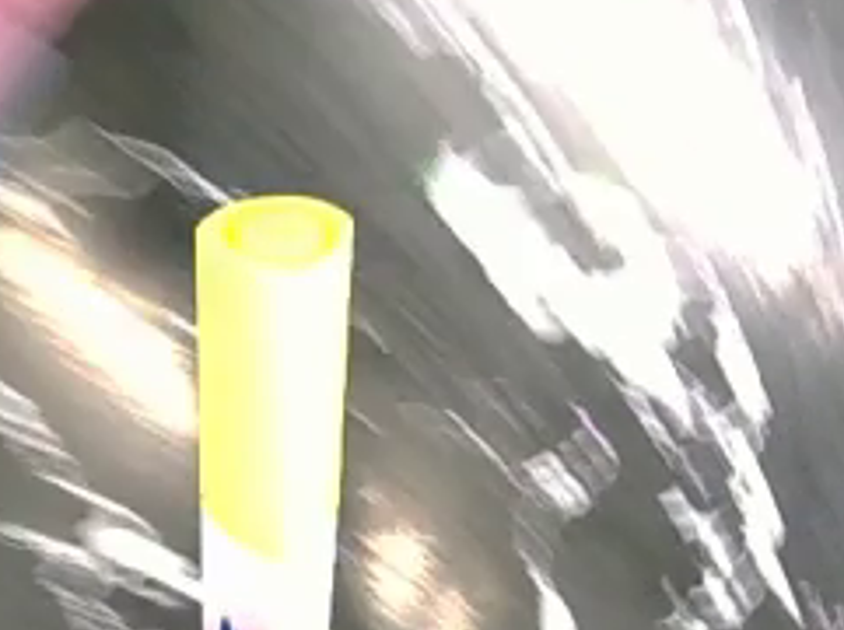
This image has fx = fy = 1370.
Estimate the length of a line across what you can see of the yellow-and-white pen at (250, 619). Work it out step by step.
True size ≈ 1.3 cm
Edges: (204, 619), (330, 619)
Size in the image = 330 - 204 = 126 px
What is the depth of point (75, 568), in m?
0.250
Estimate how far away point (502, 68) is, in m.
0.214
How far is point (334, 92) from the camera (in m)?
0.214
